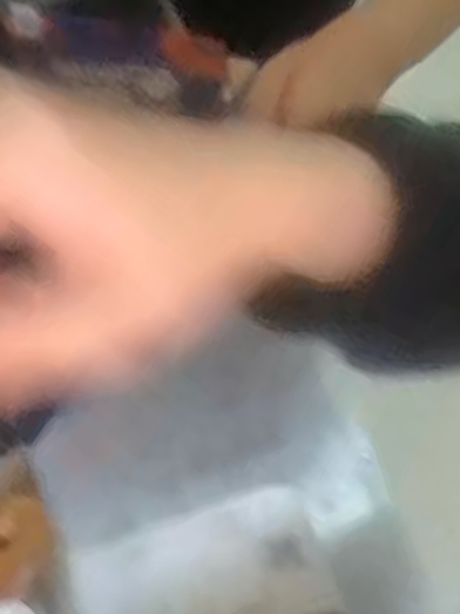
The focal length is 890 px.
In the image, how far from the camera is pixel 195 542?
55.6 cm

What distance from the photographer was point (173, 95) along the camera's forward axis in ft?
2.094

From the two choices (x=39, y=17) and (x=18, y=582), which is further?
(x=39, y=17)

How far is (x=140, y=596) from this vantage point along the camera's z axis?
1.770 ft

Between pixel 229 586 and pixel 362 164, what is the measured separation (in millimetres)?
336

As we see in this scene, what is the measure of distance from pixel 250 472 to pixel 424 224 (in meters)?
0.332

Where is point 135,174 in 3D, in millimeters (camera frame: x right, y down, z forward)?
(-24, -34, 226)

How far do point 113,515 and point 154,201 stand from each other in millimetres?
391

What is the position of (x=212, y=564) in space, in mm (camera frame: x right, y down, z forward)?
(-11, 153, 544)

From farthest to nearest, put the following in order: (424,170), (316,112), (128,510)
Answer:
(128,510) → (316,112) → (424,170)

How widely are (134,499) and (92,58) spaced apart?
0.314 meters

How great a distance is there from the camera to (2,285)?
0.203 m

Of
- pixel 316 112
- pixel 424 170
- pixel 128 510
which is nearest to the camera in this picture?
pixel 424 170

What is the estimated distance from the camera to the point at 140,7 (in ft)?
2.704

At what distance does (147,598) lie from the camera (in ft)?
1.768

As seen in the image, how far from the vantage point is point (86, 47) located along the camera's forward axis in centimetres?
63.2

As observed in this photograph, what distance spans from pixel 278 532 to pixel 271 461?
53 mm

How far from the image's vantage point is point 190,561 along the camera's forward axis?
0.549 metres

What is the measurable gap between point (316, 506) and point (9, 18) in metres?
0.407

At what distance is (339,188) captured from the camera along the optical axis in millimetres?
262

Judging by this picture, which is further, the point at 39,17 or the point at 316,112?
the point at 39,17

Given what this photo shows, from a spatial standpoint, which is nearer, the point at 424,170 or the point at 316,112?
the point at 424,170

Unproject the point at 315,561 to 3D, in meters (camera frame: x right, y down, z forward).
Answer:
(0.050, 0.150, 0.541)
